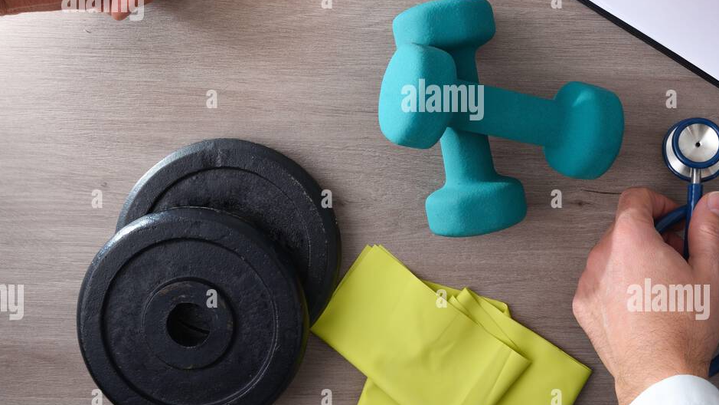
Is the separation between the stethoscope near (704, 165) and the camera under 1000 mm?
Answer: Yes
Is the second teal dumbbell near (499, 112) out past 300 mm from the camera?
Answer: Yes
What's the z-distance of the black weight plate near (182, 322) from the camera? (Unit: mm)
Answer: Roughly 658 mm
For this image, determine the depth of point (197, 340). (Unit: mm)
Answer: Roughly 657 mm
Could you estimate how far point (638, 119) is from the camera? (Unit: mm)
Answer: Roughly 674 mm
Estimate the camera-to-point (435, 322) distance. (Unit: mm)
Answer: Roughly 671 mm
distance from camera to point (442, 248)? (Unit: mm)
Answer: Roughly 678 mm
